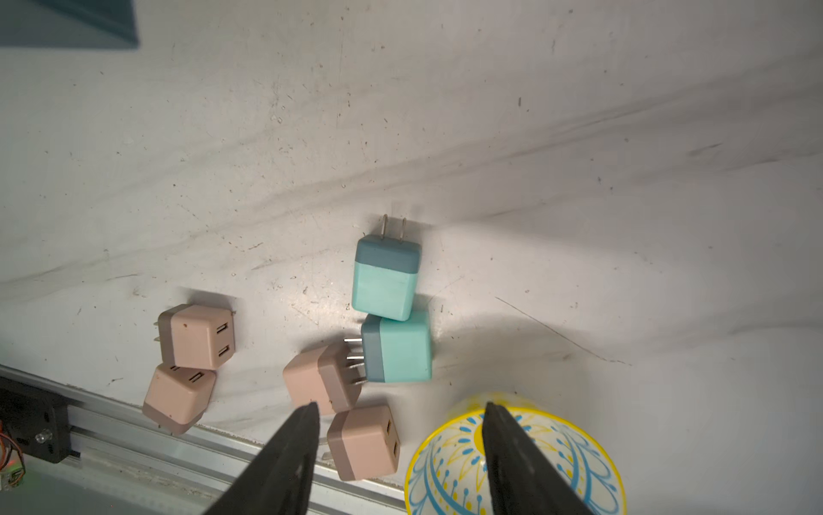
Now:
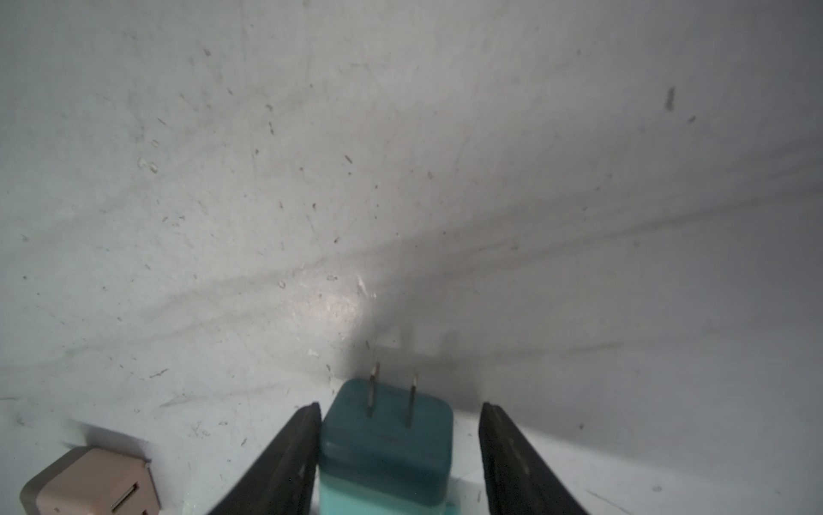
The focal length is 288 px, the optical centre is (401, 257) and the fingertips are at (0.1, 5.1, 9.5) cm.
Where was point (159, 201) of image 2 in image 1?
[279, 139]
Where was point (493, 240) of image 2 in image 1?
[451, 161]
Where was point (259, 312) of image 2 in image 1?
[328, 202]
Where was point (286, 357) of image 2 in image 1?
[339, 229]
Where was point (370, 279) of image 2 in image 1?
[391, 181]
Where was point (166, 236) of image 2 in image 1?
[279, 158]
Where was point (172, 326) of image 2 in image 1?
[271, 213]
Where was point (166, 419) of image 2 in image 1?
[254, 278]
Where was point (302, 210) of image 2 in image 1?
[359, 145]
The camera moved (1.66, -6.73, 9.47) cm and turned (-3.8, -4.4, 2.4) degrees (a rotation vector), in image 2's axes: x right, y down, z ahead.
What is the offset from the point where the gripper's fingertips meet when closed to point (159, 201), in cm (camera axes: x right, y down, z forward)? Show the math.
In image 1: (279, 139)
Lens distortion: small
Corrected for the turn = (279, 139) rotated by (3.8, 4.4, -2.4) degrees = (296, 125)
Shift in x = 296 - 159 = 137 px
Pixels from centre = 296 - 401 = -105 px
Depth = (focal length · move right - pixels from centre · move ahead) / shift = (288 · 1.66 - (-105) · 9.47) / 137 = (478.08 - (-994.35)) / 137 = 1472.43 / 137 = 10.7 cm
Right of the camera ≈ -9.0 cm
Down from the camera ≈ -1.9 cm
From the fingertips = (right, down, depth) - fingertips = (-9.0, -1.9, 10.7) - (0.1, 5.1, 9.5) = (-9.1, -7.0, 1.2) cm
Between the fingers? no
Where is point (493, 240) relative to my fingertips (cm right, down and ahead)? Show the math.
In image 1: (451, 161)
Lens distortion: small, but non-square pixels can throw off triangulation
Estimated depth ≈ 8.7 cm
Right of the camera = (x - centre x) · depth / focal length = (493 - 401) · 8.7 / 288 = 2.8 cm
Down from the camera = (y - centre y) · depth / focal length = (240 - 257) · 8.7 / 288 = -0.5 cm
From the fingertips = (right, down, depth) - fingertips = (2.8, -0.5, 8.7) - (0.1, 5.1, 9.5) = (2.7, -5.6, -0.8) cm
Between the fingers? no
